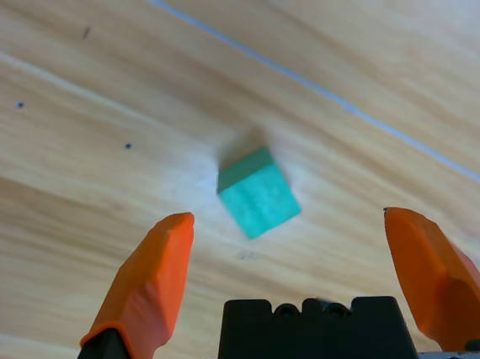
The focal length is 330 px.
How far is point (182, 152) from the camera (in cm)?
23.0
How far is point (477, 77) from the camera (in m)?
0.235
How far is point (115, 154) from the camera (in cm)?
22.5
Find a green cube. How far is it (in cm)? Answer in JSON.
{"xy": [253, 189], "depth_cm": 20.5}
